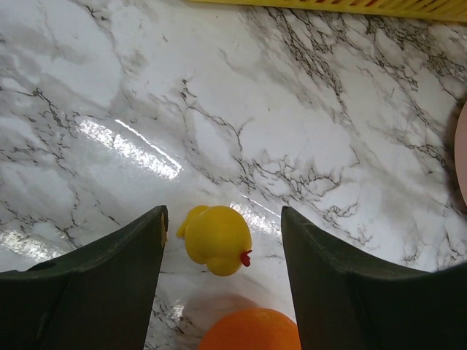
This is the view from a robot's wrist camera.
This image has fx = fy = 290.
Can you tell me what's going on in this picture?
Two dark gripper fingers are positioned on either side of a small yellow toy with a red tip, with a rounded orange object at the bottom, part of a yellow item along the top and a pinkish edge at the right.
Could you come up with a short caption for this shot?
A robot gripper closes in on a little yellow toy.
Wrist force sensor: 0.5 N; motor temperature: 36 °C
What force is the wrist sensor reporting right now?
The wrist sensor is reporting 0.5 N.
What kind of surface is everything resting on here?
Everything rests on a glossy white surface with grey marble-like veining.
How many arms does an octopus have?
An octopus has eight arms.
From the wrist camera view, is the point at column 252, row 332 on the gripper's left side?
no
